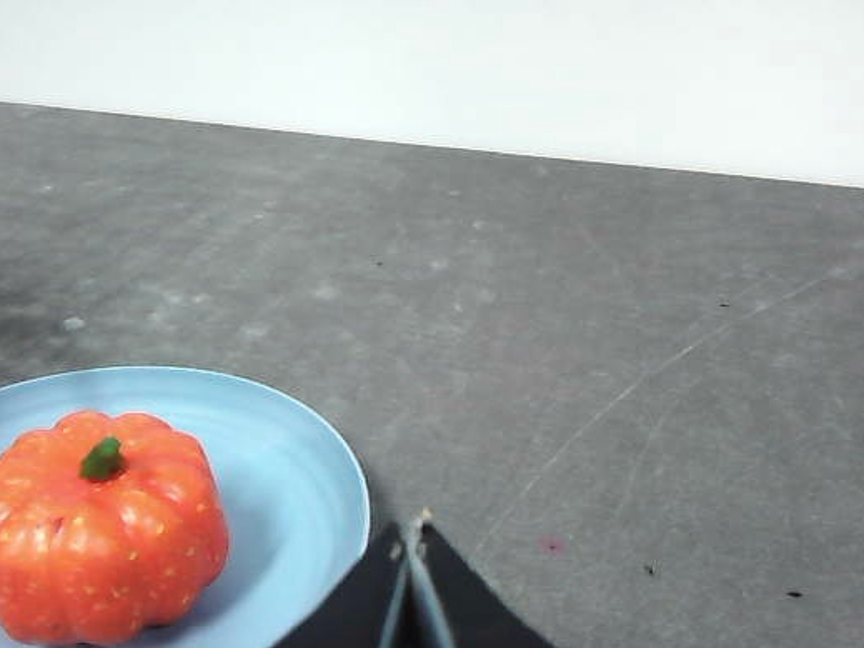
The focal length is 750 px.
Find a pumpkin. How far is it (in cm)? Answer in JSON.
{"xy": [94, 527], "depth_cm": 21.8}
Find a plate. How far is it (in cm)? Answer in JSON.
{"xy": [282, 450], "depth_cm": 32.3}
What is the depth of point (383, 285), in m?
0.479
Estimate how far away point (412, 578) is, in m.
0.107
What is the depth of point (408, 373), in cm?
39.5
